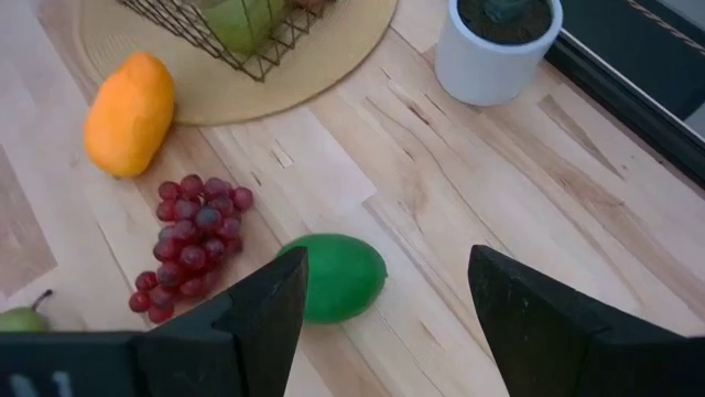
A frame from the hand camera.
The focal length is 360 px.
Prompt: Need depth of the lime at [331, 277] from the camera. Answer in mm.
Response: About 239 millimetres.

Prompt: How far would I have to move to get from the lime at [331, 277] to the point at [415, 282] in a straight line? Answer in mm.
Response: About 88 millimetres.

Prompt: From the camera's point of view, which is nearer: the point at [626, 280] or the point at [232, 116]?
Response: The point at [626, 280].

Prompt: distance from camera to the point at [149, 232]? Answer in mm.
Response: About 316 millimetres.

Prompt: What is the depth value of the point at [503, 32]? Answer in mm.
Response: About 295 millimetres.

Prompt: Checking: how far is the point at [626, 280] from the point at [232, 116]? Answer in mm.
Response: About 381 millimetres.

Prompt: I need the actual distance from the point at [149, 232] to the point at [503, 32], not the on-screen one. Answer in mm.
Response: About 352 millimetres.

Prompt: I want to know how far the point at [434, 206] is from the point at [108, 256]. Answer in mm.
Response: About 291 millimetres.

